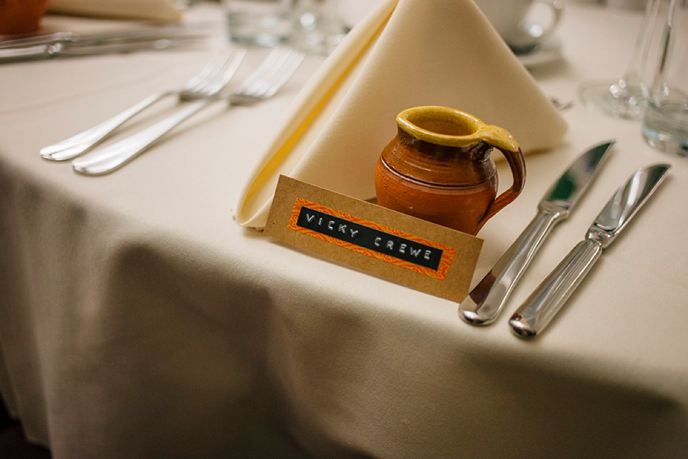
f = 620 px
Determine the length of the kraft paper place card at (x=374, y=239). [mm] Tell me briefly.
Answer: around 85 millimetres
Roughly how far is the white saucer at (x=542, y=54) from the kraft paper place card at (x=374, y=239) in the actual scene? [mm] Tell me briefly.
Answer: Looks like 357 millimetres.
Please tell me the depth of the kraft paper place card at (x=374, y=239) as seen from the camera. [mm] Tell me briefly.
Answer: It's about 249 millimetres away.
which of the white saucer at (x=542, y=54) and the dinner knife at (x=532, y=238) does the camera see from farther away
Tell me briefly.
Answer: The white saucer.
